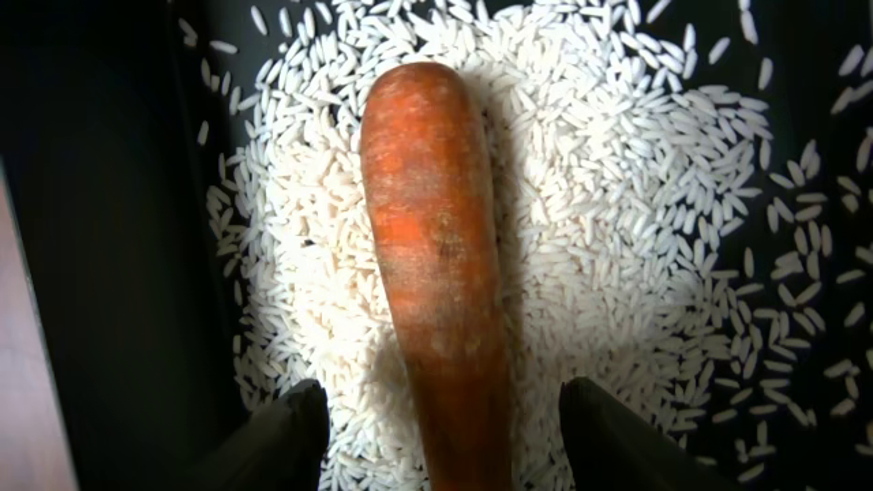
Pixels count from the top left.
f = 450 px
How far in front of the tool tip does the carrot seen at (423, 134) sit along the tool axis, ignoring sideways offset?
14mm
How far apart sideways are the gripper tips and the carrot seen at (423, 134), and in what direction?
2mm to the left
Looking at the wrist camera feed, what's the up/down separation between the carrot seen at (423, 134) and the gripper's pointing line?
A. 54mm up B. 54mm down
A
